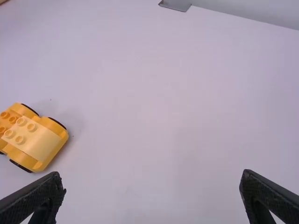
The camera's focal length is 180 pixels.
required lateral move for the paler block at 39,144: left
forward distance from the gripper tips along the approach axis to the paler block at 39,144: 86 mm
